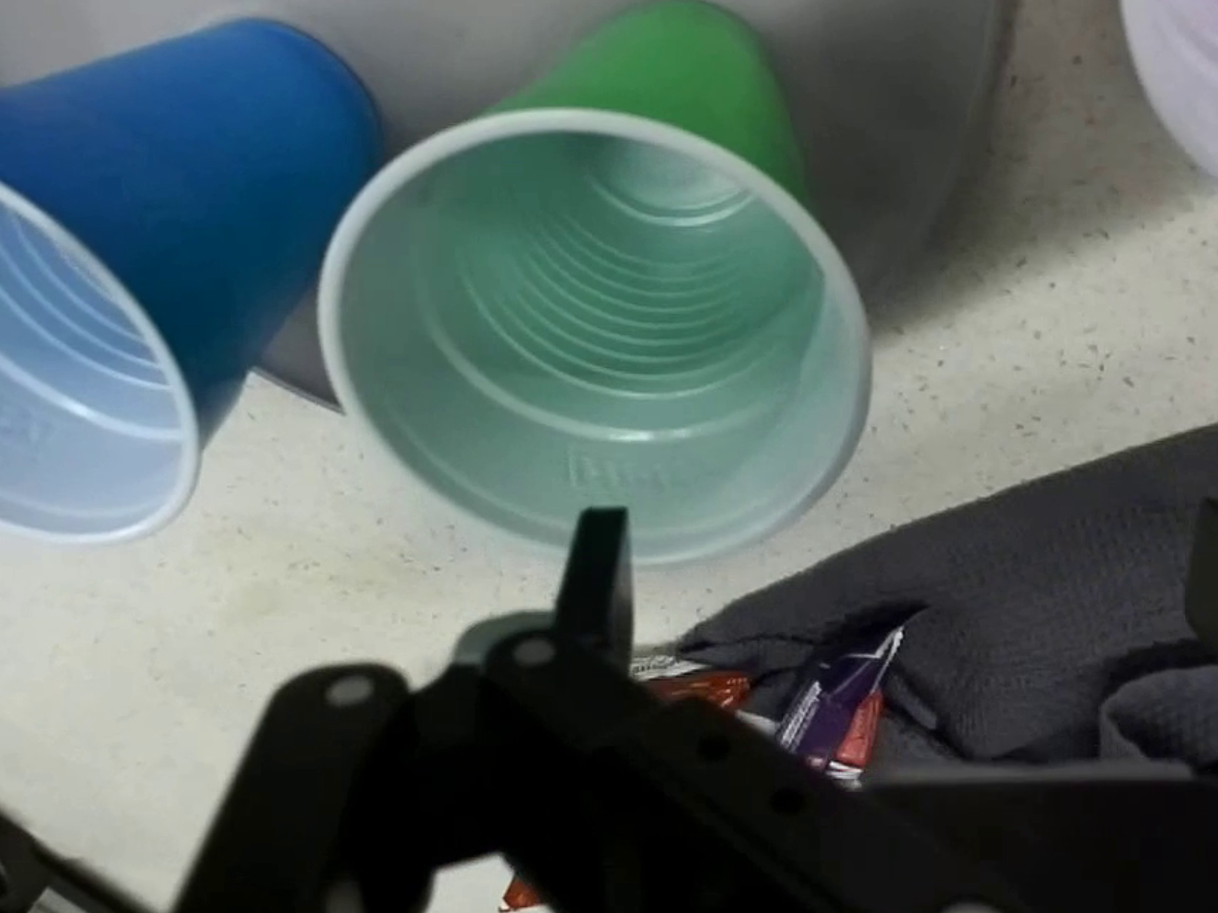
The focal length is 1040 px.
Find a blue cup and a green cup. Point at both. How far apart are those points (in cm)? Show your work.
Blue cup: pixel (62, 228), depth ~ 17.0 cm
Green cup: pixel (595, 333), depth ~ 24.3 cm
Difference in the image plane ~ 7.9 cm
Depth difference = 24.3 - 17.0 = 7.3 cm
Total distance = sqrt(difference in the image plane**2 + depth difference**2) = sqrt(7.9**2 + 7.3**2) = 10.8 cm
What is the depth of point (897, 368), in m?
0.311
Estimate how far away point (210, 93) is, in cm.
22.5
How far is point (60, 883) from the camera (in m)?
0.562
